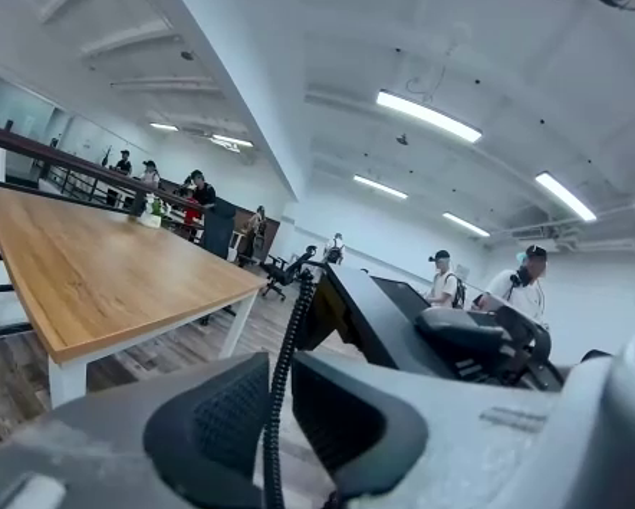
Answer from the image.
| point [250, 202] depth | 589cm |
| depth reading for point [322, 302] | 20cm |
| depth at point [296, 84] | 289cm |
| point [210, 259] z-depth | 104cm |
| viewer distance to point [168, 154] | 511cm |
